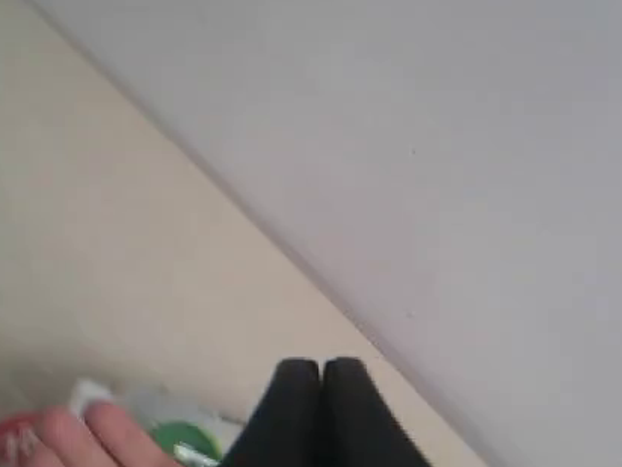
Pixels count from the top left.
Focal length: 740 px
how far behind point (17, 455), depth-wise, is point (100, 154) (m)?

roughly 0.294 m

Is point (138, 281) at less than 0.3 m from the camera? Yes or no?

no

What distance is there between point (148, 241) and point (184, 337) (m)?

roughly 0.100 m

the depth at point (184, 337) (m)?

roughly 0.583 m

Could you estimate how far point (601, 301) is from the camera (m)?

roughly 0.556 m

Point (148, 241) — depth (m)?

roughly 0.636 m

